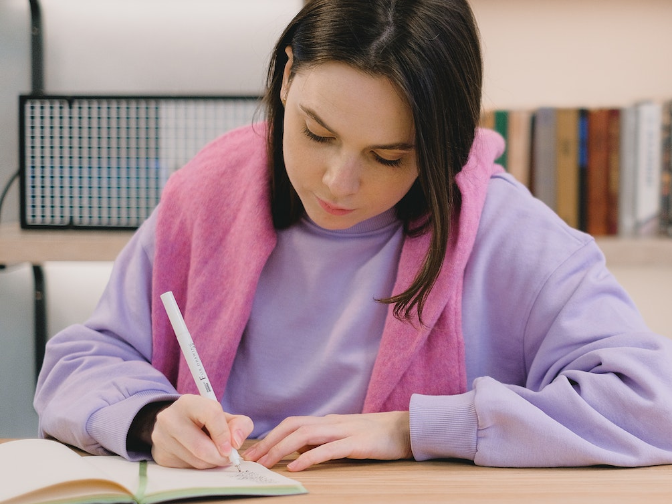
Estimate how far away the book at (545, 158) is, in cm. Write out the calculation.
Edges: (546, 108), (546, 205)
Actual size ≈ 19.2 cm
Size in the image = 205 - 108 = 97 px
Focal length ≈ 800 px
Depth = focal length * actual size / size in the image = 800 * 19.2 / 97 = 158.4 cm
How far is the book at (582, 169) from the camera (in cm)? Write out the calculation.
Edges: (583, 109), (581, 231)
Actual size ≈ 24.1 cm
Size in the image = sqrt((583 - 581)^2 + (231 - 109)^2) = 122 px
Depth = focal length * actual size / size in the image = 800 * 24.1 / 122 = 158.0 cm
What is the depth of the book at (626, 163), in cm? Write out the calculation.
Edges: (628, 106), (626, 237)
Actual size ≈ 25.8 cm
Size in the image = sqrt((628 - 626)^2 + (237 - 106)^2) = 131 px
Depth = focal length * actual size / size in the image = 800 * 25.8 / 131 = 157.6 cm
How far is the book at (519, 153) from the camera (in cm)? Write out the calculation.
Edges: (520, 110), (518, 181)
Actual size ≈ 14.2 cm
Size in the image = sqrt((520 - 518)^2 + (181 - 110)^2) = 71 px
Depth = focal length * actual size / size in the image = 800 * 14.2 / 71 = 160.0 cm
